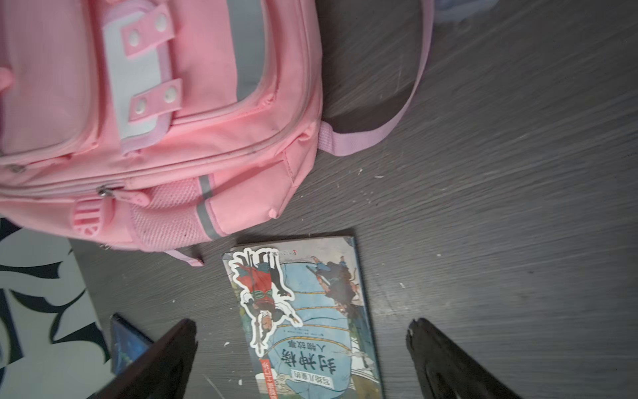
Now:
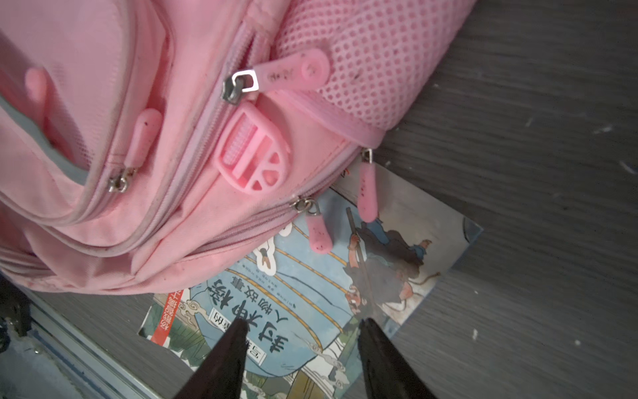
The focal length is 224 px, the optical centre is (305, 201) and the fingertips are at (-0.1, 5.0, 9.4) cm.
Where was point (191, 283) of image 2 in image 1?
[273, 363]
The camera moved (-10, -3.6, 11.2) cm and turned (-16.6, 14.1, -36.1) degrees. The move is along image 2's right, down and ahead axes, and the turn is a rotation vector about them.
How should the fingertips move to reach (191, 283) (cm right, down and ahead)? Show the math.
In image 1: (273, 363)
Lens distortion: small, but non-square pixels can throw off triangulation
Depth: about 15.3 cm
Right of the camera: about -7.7 cm
Down from the camera: about 5.2 cm
From the fingertips = (right, down, depth) - fingertips = (-7.7, 5.2, 15.3) - (-0.1, 5.0, 9.4) = (-7.6, 0.2, 5.9) cm
Would the fingertips close on that exact spot? no
